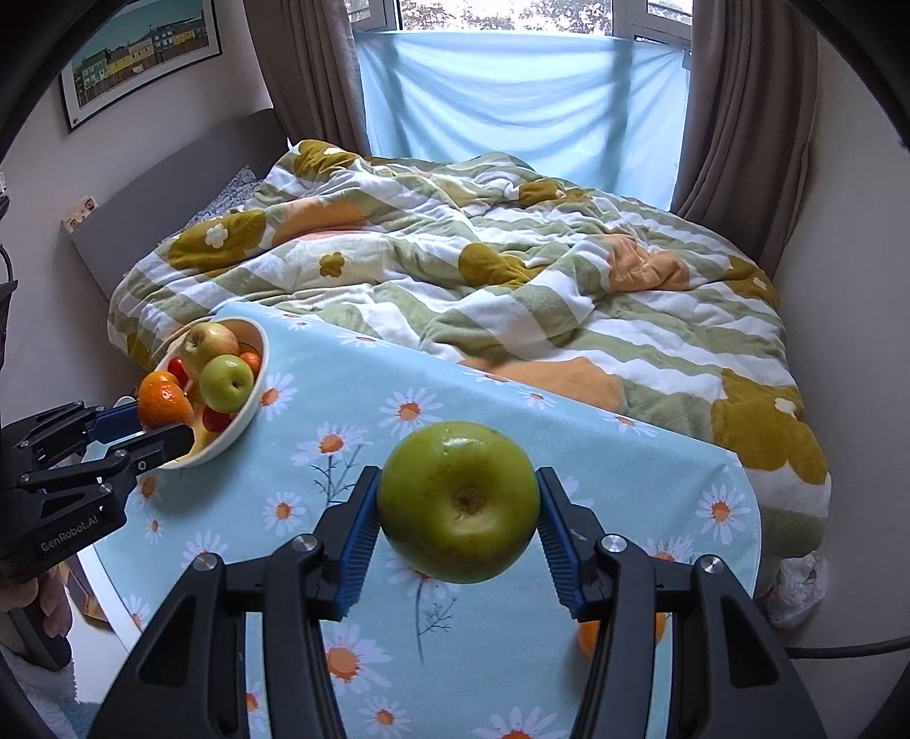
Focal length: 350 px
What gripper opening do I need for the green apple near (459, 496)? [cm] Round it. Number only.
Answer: 5
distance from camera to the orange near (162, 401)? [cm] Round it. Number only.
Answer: 14
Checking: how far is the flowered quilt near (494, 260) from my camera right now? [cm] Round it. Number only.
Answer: 66
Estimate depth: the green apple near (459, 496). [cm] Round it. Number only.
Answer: 9
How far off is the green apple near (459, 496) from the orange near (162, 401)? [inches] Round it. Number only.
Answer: 7
